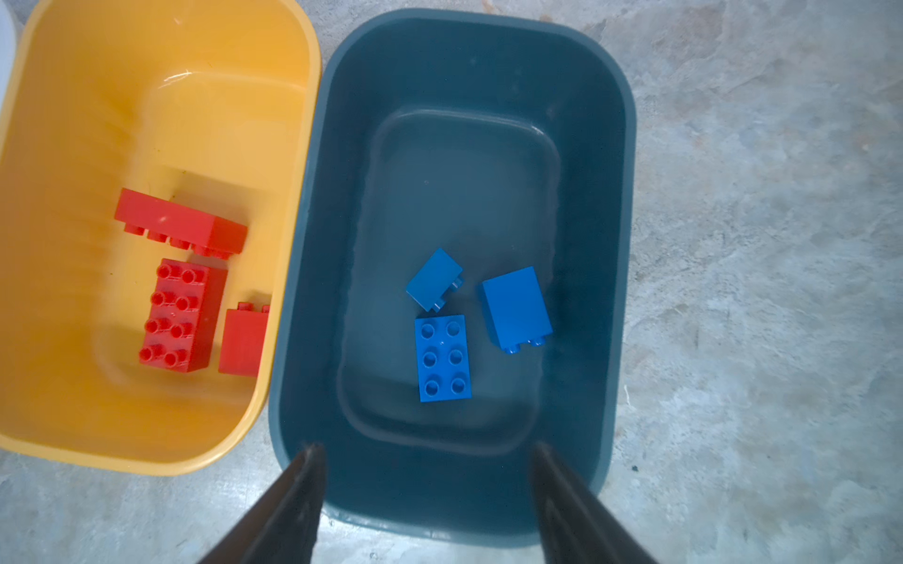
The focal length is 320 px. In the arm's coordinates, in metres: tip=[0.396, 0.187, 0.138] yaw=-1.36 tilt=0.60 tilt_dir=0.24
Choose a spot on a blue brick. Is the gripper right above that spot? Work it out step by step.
Blue brick: at (437, 277)
Going straight down, the gripper lands at: (429, 391)
Offset right in the picture: about 0.004 m
Offset up in the picture: about 0.063 m
Picture right, in the arm's axes = (cos(yaw), sin(yaw)) = (cos(-1.36), sin(-1.36)) = (0.209, -0.978)
Picture up, in the arm's axes = (-sin(yaw), cos(yaw)) = (0.978, 0.209)
Move = offset right * picture right + offset up * picture up = 0.004 * (0.209, -0.978) + 0.063 * (0.978, 0.209) = (0.062, 0.009) m
Target = tip + move = (0.396, 0.187) + (0.062, 0.009) = (0.458, 0.196) m
Distance to move = sqrt(0.062^2 + 0.009^2) = 0.063 m
Lined up (within 0.02 m)? 0.063 >= 0.02, so no
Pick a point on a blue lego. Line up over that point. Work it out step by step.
Blue lego: at (443, 363)
Going straight down, the gripper lands at: (429, 391)
Offset right in the picture: about 0.008 m
Offset up in the picture: about 0.016 m
Picture right, in the arm's axes = (cos(yaw), sin(yaw)) = (cos(-1.36), sin(-1.36)) = (0.209, -0.978)
Picture up, in the arm's axes = (-sin(yaw), cos(yaw)) = (0.978, 0.209)
Move = offset right * picture right + offset up * picture up = 0.008 * (0.209, -0.978) + 0.016 * (0.978, 0.209) = (0.017, -0.004) m
Target = tip + move = (0.396, 0.187) + (0.017, -0.004) = (0.413, 0.183) m
Distance to move = sqrt(0.017^2 + (-0.004)^2) = 0.017 m
Lined up before moving (within 0.02 m)? 0.017 < 0.02, so yes
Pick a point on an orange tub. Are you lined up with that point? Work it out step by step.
Orange tub: at (161, 98)
Going straight down, the gripper lands at: (429, 391)
Offset right in the picture: about -0.194 m
Offset up in the picture: about 0.190 m
Picture right, in the arm's axes = (cos(yaw), sin(yaw)) = (cos(-1.36), sin(-1.36)) = (0.209, -0.978)
Picture up, in the arm's axes = (-sin(yaw), cos(yaw)) = (0.978, 0.209)
Move = offset right * picture right + offset up * picture up = -0.194 * (0.209, -0.978) + 0.190 * (0.978, 0.209) = (0.145, 0.229) m
Target = tip + move = (0.396, 0.187) + (0.145, 0.229) = (0.541, 0.416) m
Distance to move = sqrt(0.145^2 + 0.229^2) = 0.271 m
Lined up (within 0.02 m)? 0.271 >= 0.02, so no
